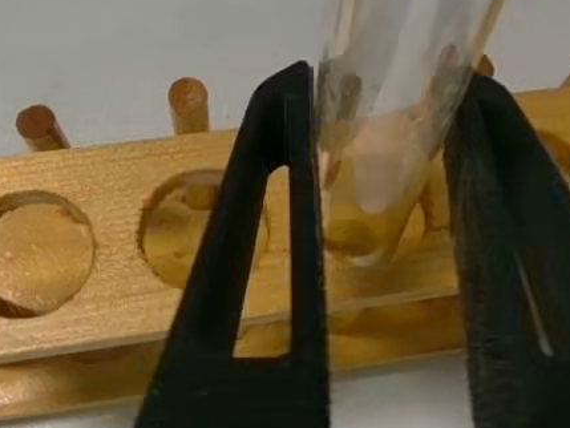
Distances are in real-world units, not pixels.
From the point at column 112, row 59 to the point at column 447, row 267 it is 15.2 cm.
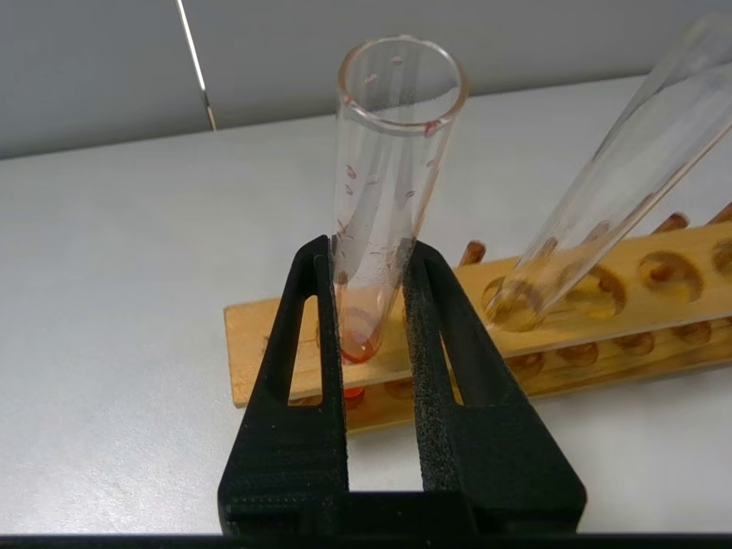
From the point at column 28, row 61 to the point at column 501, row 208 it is 30.0 cm.
